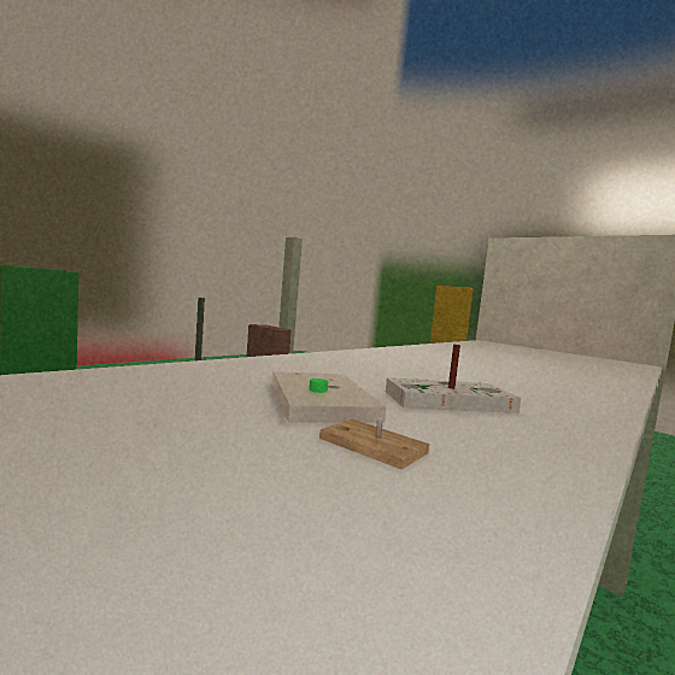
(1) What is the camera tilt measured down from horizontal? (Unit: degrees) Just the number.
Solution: 6
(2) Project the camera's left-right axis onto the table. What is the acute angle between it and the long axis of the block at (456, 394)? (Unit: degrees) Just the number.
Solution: 9
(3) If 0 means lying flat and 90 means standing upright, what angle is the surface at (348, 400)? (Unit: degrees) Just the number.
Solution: 1
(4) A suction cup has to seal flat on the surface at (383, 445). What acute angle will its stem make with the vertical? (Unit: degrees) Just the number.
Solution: 1
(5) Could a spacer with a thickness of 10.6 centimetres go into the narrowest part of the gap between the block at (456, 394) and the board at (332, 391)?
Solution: No
